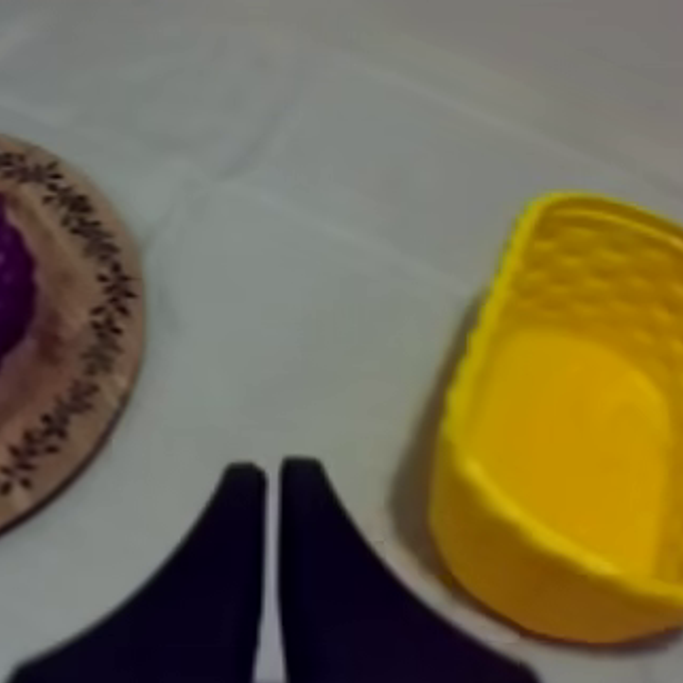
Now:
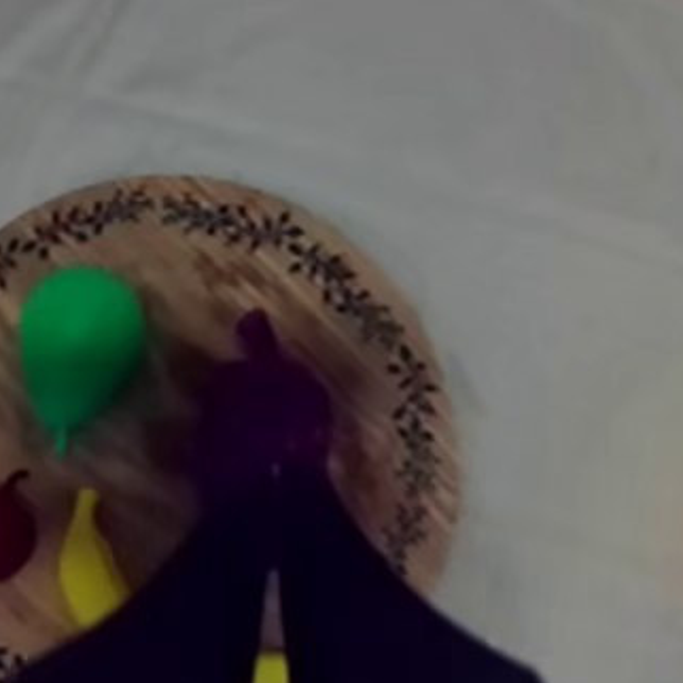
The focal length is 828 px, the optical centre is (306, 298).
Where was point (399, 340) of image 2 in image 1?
[114, 258]
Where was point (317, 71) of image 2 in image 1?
[117, 90]
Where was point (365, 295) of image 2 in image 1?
[96, 224]
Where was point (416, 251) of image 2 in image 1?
[154, 211]
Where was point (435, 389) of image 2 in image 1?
[135, 296]
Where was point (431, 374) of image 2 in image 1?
[134, 285]
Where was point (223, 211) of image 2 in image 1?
[7, 156]
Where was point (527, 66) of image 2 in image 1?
[293, 111]
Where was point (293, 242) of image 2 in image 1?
[52, 182]
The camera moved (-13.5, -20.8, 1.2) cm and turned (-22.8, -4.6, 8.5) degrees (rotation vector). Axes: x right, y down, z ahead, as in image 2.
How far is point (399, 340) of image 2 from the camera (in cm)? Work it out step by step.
In image 1: (114, 258)
Lens distortion: small
Corrected for the turn = (114, 258) rotated by (22.8, 4.6, -8.5) degrees = (138, -65)
Disparity in y = -65 − 340 = -405 px
Pixels from centre = -65 − 298 = -363 px
Depth = (focal length × move down − pixels from centre × move ahead) ÷ disparity = (828 × (-20.8) − (-363) × 1.2) ÷ (-405) = (-17222.4 − (-435.6)) ÷ (-405) = -16786.8 ÷ (-405) = 41.4 cm
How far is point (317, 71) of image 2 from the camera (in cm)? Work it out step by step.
In image 1: (117, 90)
Lens distortion: too large to triangulate
Depth ≈ 46.7 cm
